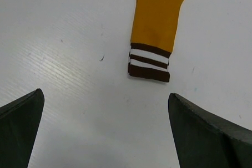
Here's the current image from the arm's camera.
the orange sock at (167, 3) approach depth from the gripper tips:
0.259m.
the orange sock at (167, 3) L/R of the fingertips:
Right.
